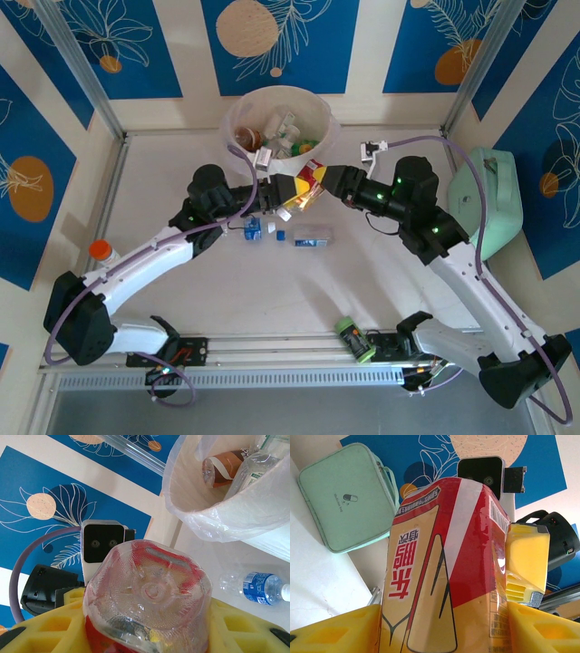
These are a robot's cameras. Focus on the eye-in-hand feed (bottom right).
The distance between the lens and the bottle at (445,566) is 6.6 cm.
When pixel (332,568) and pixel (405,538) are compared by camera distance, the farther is pixel (332,568).
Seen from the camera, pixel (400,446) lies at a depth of 59.4 cm.
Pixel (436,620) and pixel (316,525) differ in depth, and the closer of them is pixel (436,620).
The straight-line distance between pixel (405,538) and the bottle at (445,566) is 2.5 cm.
